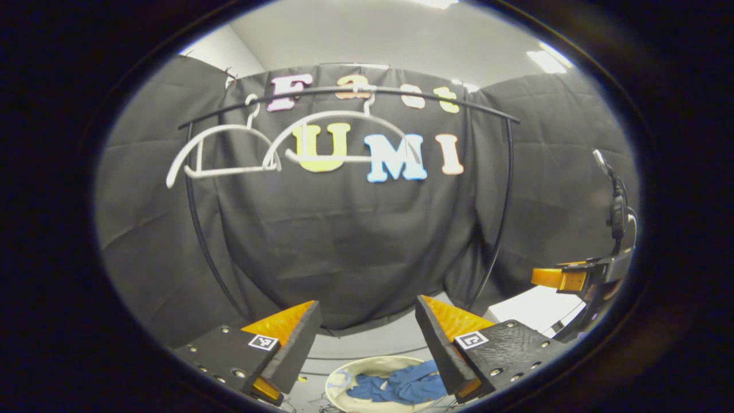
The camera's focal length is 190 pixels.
<question>How far is the black clothes rail located at (343, 92) from where the picture was taken?</question>
<answer>About 27.0 cm from the camera.</answer>
<question>How far is the point at (289, 200) from where the picture was taken?</question>
<answer>About 86.8 cm from the camera.</answer>
<question>How far is the point at (386, 197) from where the picture was taken?</question>
<answer>About 98.3 cm from the camera.</answer>
<question>How far is the point at (508, 220) from where the picture was taken?</question>
<answer>About 84.3 cm from the camera.</answer>
<question>How far is the point at (277, 176) from where the picture was taken?</question>
<answer>About 84.8 cm from the camera.</answer>
<question>How far is the point at (296, 236) from where the picture was taken?</question>
<answer>About 88.1 cm from the camera.</answer>
<question>Measure how far the point at (363, 272) and the point at (289, 200) are from each other.</question>
<answer>Straight line: 59.6 cm.</answer>
<question>Which lies at a shorter distance from the camera: the point at (473, 261) or the point at (363, 272)?</question>
<answer>Should be the point at (363, 272).</answer>
